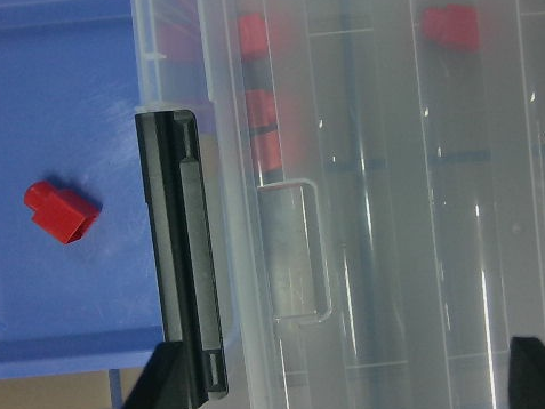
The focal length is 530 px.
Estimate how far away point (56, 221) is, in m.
0.451
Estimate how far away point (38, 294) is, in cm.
48.3
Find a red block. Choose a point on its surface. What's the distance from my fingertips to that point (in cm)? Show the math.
Where the fingertips would meet: at (344, 350), depth ≈ 16.0 cm
Red block: at (63, 213), depth ≈ 45.1 cm
Ahead = object depth - fingertip depth = 45.1 - 16.0 = 29.1 cm
Right of the fingertips ≈ -21.7 cm
Down from the fingertips ≈ -1.3 cm
Distance = √(ahead² + right² + down²) = √(29.1² + (-21.7)² + (-1.3)²) = 36.3 cm
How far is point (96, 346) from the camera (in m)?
0.470
